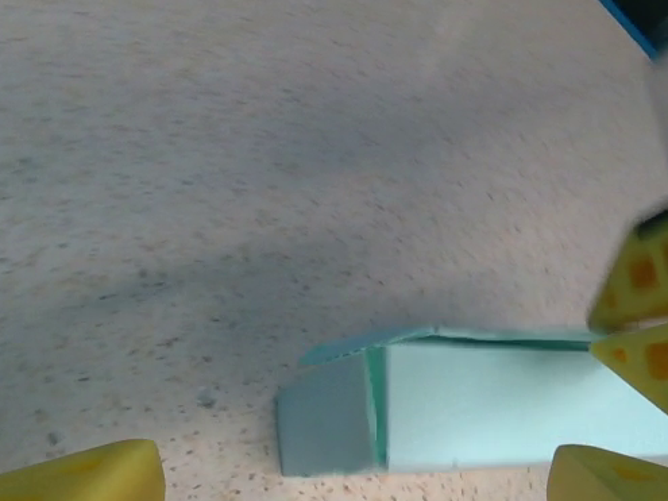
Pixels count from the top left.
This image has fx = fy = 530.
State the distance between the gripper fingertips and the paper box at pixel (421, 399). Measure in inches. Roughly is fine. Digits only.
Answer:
3
